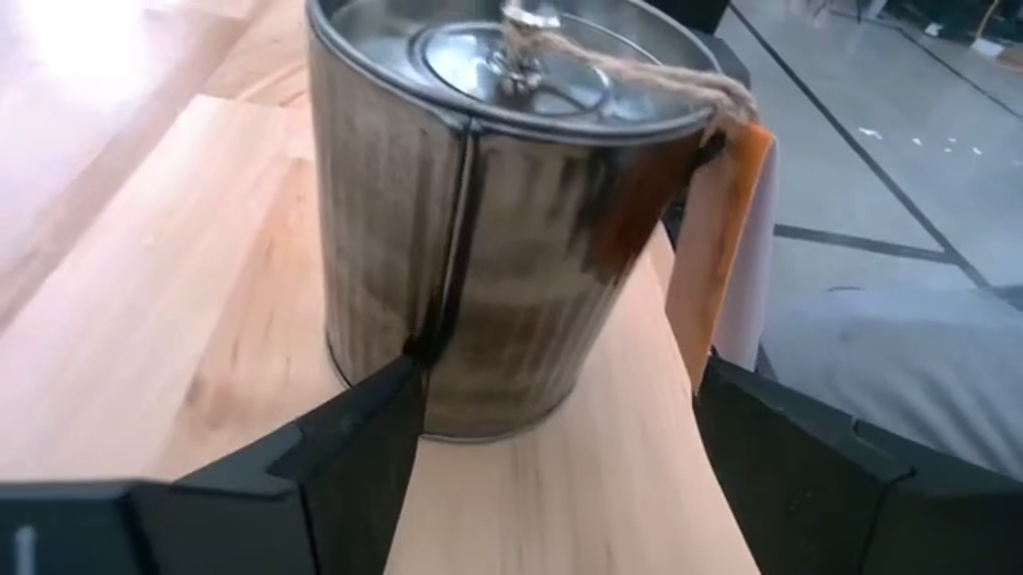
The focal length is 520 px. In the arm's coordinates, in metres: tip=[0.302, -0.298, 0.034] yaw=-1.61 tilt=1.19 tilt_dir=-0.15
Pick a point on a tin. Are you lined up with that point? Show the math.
Tin: at (558, 384)
Spot straight below the gripper: (517, 468)
Offset right in the picture ~ 0.006 m
Offset up in the picture ~ 0.015 m
Picture right, in the arm's axes = (cos(yaw), sin(yaw)) = (cos(-1.61), sin(-1.61)) = (-0.039, -0.999)
Picture up, in the arm's axes = (-sin(yaw), cos(yaw)) = (0.999, -0.039)
Move = offset right * picture right + offset up * picture up = 0.006 * (-0.039, -0.999) + 0.015 * (0.999, -0.039) = (0.015, -0.007) m
New position = tip + move = (0.302, -0.298) + (0.015, -0.007) = (0.317, -0.305) m
Length of the move = sqrt(0.015**2 + (-0.007)**2) = 0.017 m
Lined up (within 0.02 m)? 0.017 < 0.02, so yes
